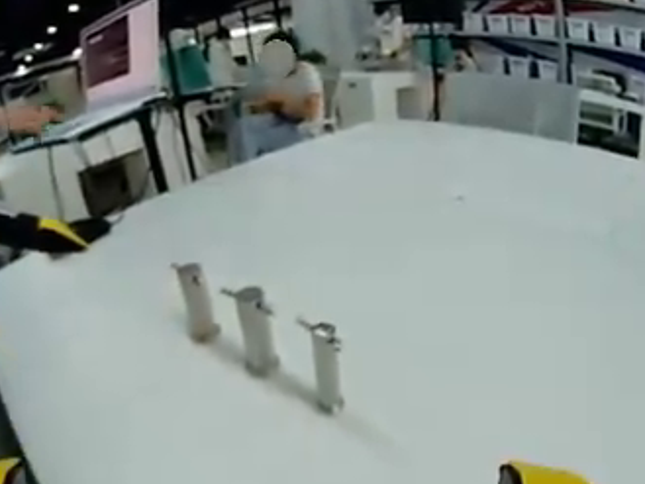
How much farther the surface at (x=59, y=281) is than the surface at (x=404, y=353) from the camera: 5.9 inches.
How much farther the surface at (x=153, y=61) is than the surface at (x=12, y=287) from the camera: 12.8 inches.
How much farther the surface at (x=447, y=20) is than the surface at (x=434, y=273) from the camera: 122.4 inches.
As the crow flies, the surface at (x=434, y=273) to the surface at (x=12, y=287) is 20.9 inches.
